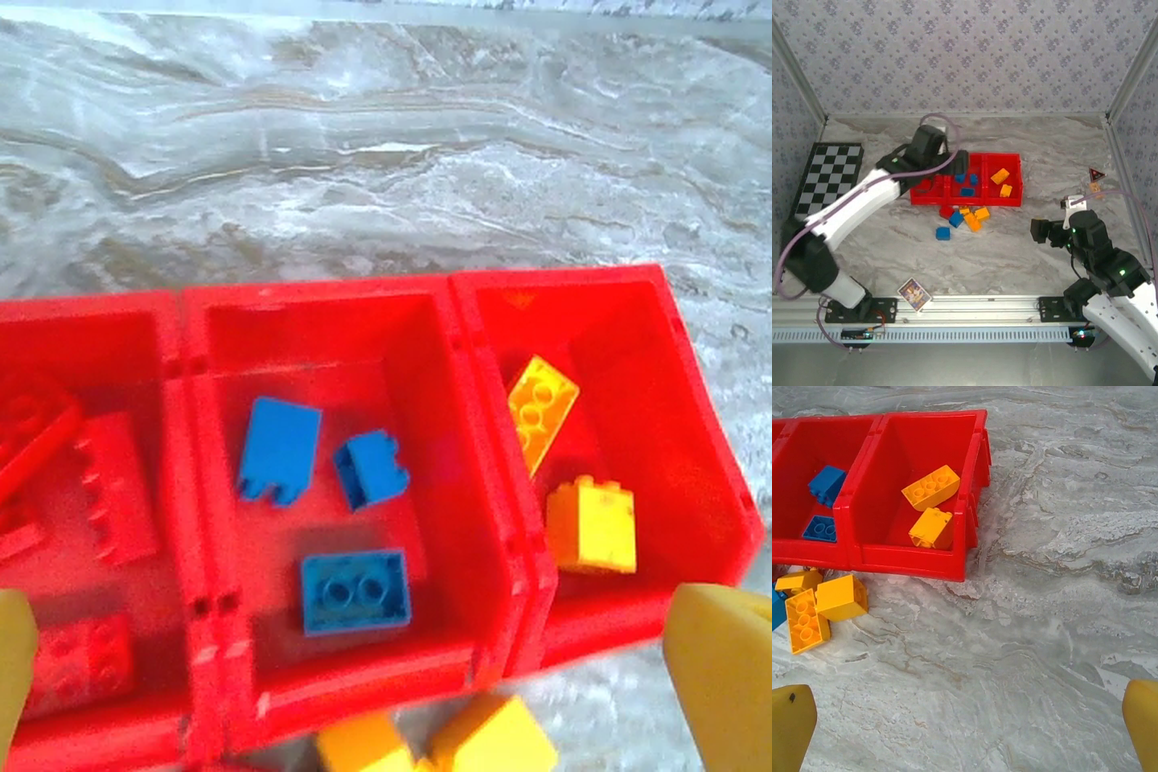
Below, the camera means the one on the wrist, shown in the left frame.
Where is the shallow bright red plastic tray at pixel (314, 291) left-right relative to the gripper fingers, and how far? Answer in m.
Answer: left: 0.013 metres
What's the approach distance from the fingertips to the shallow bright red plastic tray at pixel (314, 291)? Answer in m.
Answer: 0.190 metres
